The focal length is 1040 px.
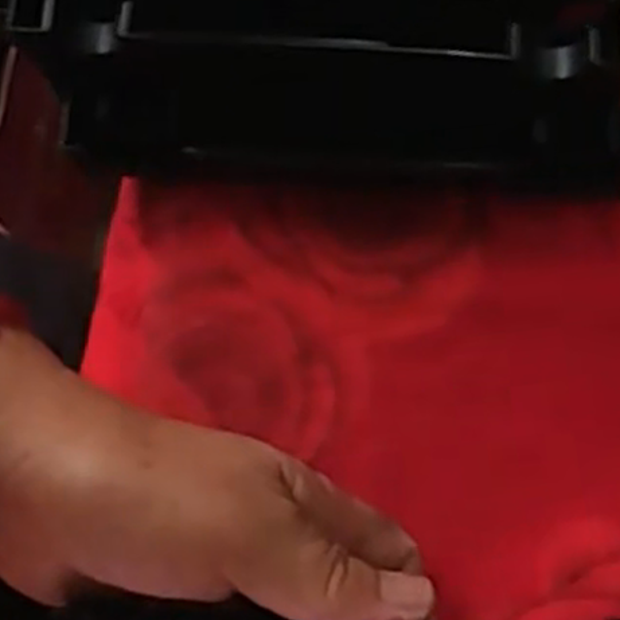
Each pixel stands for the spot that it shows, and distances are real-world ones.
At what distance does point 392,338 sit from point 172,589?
0.389 ft

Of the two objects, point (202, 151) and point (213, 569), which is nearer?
point (213, 569)

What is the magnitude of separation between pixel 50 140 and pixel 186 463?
53.5 cm

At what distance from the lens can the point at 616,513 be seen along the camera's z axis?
0.35 meters

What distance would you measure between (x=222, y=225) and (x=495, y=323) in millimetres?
102

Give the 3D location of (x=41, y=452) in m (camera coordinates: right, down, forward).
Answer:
(-0.072, 0.038, 0.281)

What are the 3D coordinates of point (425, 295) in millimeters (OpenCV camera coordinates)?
(40, -5, 365)

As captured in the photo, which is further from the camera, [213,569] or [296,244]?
[296,244]

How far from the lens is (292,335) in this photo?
363 mm

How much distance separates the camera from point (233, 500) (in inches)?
11.01

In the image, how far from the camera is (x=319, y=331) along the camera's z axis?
36.2cm

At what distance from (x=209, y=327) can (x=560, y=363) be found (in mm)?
121

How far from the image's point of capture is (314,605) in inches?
11.21

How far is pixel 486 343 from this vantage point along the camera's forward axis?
35.9cm

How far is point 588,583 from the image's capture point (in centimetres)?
35.0

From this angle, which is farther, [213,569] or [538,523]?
[538,523]

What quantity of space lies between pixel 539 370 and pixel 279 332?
90 mm

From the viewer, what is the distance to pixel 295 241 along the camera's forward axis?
0.37 meters

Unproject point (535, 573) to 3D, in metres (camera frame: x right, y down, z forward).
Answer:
(0.074, 0.086, 0.351)

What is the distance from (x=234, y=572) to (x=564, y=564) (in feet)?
0.41

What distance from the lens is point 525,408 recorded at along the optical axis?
0.35 metres
